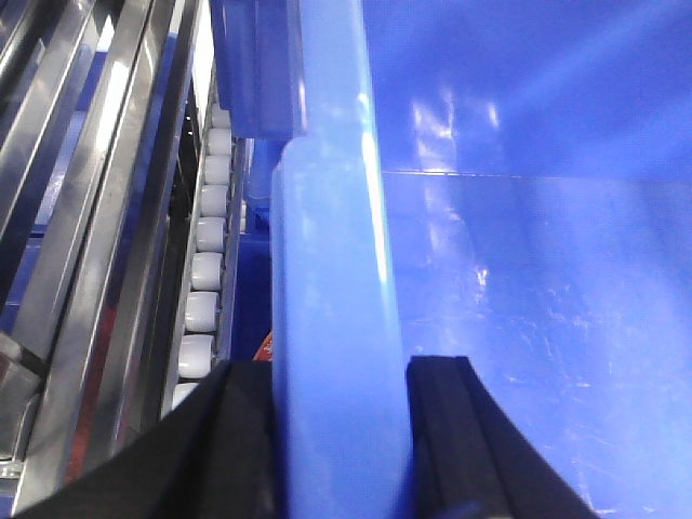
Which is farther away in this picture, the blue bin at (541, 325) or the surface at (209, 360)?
The surface at (209, 360).
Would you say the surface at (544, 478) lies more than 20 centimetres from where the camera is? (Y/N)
N.
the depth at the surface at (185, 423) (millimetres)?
85 millimetres.
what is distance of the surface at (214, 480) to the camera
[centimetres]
7.4 centimetres.
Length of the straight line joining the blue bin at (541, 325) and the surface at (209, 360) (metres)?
0.233 metres.
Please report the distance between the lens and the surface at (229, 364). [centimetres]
10.2 centimetres.
